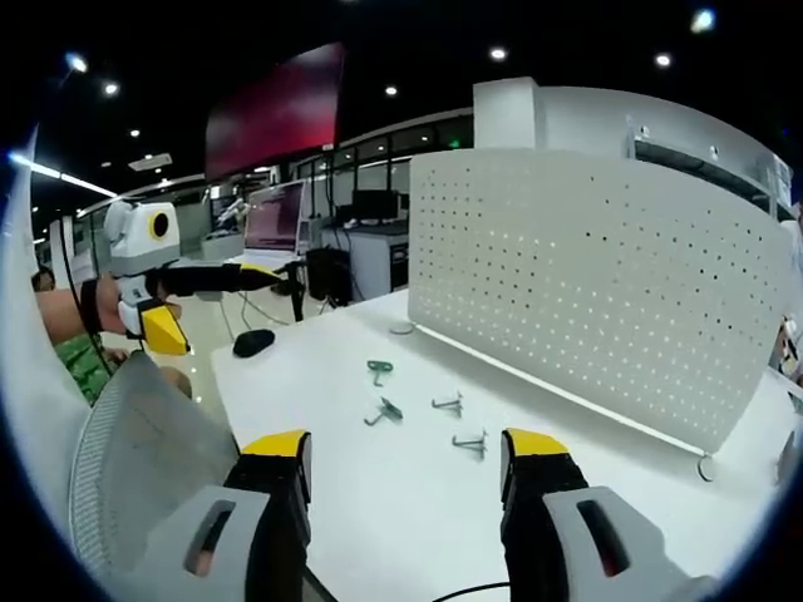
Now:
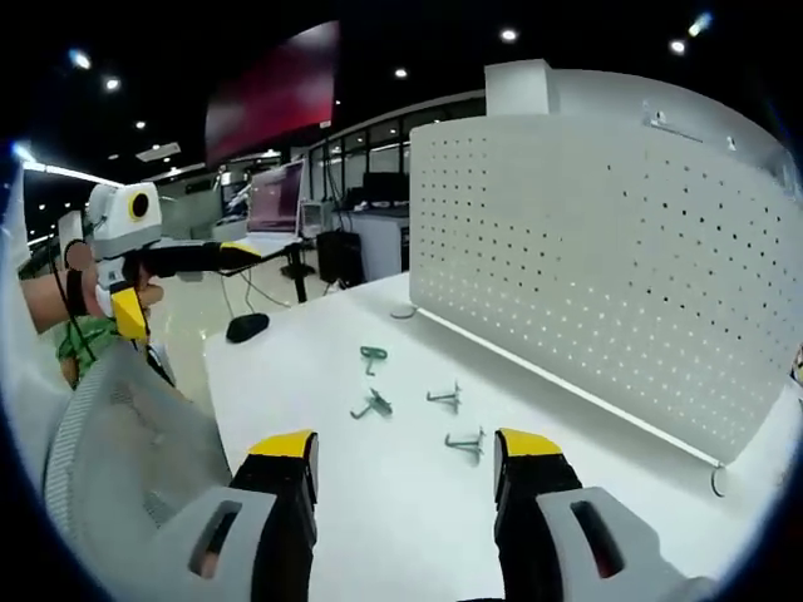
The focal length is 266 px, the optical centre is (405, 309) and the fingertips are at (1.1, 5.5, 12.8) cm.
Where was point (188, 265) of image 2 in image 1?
[207, 285]
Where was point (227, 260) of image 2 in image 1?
[246, 281]
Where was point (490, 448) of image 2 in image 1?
[496, 448]
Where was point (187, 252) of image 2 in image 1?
[206, 272]
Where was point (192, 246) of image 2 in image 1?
[211, 267]
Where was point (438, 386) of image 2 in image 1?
[442, 394]
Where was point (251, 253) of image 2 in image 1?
[270, 275]
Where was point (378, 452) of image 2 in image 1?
[392, 453]
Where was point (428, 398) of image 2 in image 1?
[433, 405]
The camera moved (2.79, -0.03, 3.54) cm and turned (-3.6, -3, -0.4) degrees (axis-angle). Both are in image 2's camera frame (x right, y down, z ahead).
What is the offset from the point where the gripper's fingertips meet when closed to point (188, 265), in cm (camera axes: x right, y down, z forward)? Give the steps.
Same point in image 1: (207, 285)
Lens distortion: too large to triangulate
Depth by eye: about 20.2 cm
Right of the camera: about -22.1 cm
Down from the camera: about -4.6 cm
Offset = (right, down, depth) - fingertips = (-22.1, -4.6, 20.2) - (1.1, 5.5, 12.8) = (-23.2, -10.1, 7.4) cm
Is that point where the fingertips would close? no
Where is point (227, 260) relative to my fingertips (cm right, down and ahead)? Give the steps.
Same point in image 1: (246, 281)
Lens distortion: too large to triangulate
Depth by eye: about 22.0 cm
Right of the camera: about -17.8 cm
Down from the camera: about -5.0 cm
Offset = (right, down, depth) - fingertips = (-17.8, -5.0, 22.0) - (1.1, 5.5, 12.8) = (-18.9, -10.5, 9.2) cm
Is that point where the fingertips would close? no
